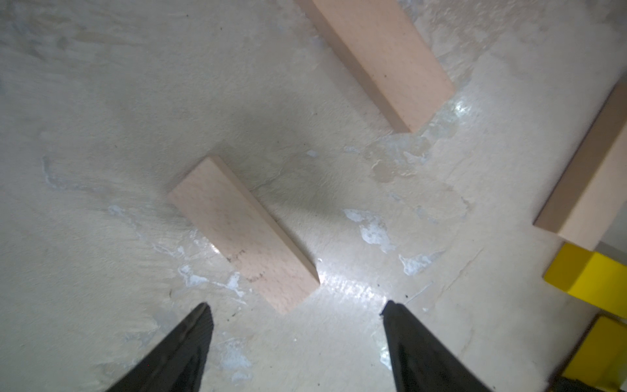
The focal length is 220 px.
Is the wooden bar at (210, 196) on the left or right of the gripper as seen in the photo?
Left, judging by the image.
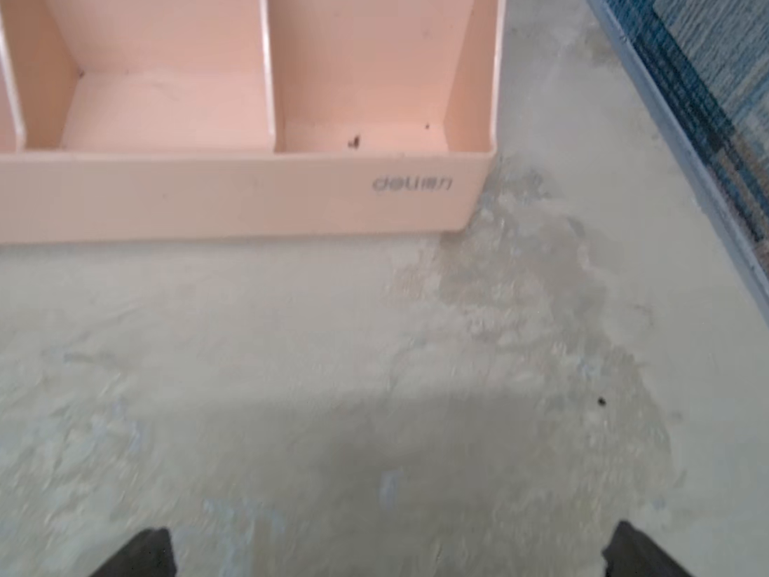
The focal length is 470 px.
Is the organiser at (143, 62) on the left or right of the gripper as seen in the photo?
Left, judging by the image.
